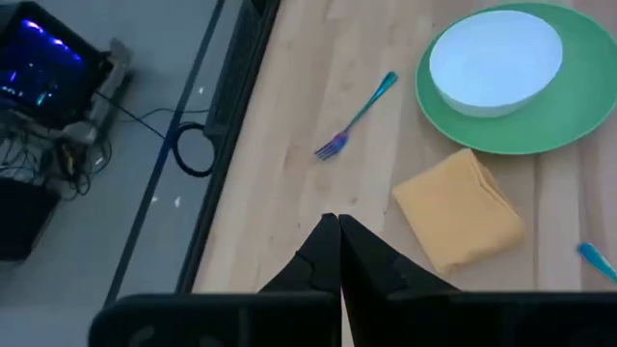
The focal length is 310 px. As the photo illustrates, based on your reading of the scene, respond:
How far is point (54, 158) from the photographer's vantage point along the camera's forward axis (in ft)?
6.70

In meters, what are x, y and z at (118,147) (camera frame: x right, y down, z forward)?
(-1.222, -0.182, 1.962)

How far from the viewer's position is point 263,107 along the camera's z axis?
611 mm

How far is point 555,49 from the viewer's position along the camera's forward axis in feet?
1.30

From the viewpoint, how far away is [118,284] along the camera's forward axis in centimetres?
158.7

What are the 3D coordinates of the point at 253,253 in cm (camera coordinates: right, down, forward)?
(-9.5, 12.5, 51.0)

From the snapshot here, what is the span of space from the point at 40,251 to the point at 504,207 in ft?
7.97

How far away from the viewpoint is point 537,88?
391mm

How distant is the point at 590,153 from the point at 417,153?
21.5 cm

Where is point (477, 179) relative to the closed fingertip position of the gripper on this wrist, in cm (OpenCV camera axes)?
(19.7, -1.5, 27.6)

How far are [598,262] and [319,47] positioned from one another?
0.55m

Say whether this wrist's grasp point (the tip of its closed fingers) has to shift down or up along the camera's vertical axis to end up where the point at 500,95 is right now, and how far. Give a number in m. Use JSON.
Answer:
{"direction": "up", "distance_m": 0.125}

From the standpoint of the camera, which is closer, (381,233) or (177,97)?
(381,233)

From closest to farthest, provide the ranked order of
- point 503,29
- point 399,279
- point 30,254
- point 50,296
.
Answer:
point 399,279, point 503,29, point 50,296, point 30,254

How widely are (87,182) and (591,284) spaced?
2352 millimetres

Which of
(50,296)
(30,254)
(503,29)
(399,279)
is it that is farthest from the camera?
(30,254)

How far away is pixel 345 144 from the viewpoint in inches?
20.72

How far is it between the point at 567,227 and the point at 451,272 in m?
0.15

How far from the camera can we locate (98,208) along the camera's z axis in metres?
1.83

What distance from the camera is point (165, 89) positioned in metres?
2.01

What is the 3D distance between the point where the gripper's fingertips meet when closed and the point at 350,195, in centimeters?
38.6

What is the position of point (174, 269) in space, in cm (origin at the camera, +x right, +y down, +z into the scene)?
(-65.7, 44.7, 149.9)

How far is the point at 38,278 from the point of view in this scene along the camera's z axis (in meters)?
1.80

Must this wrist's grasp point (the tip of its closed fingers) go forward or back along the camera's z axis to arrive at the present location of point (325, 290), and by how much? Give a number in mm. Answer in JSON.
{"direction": "back", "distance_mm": 51}

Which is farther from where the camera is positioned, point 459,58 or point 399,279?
point 459,58

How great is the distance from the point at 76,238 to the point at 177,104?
3.229 feet
